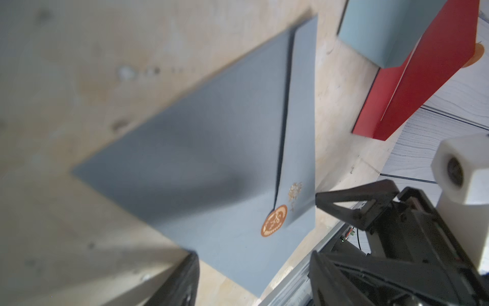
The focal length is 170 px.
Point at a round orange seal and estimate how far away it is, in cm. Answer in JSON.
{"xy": [274, 221], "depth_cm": 14.5}
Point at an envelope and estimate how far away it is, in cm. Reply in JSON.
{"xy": [216, 164], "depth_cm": 7.8}
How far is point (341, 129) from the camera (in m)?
0.164
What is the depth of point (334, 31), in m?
0.095
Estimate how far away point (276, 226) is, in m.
0.152
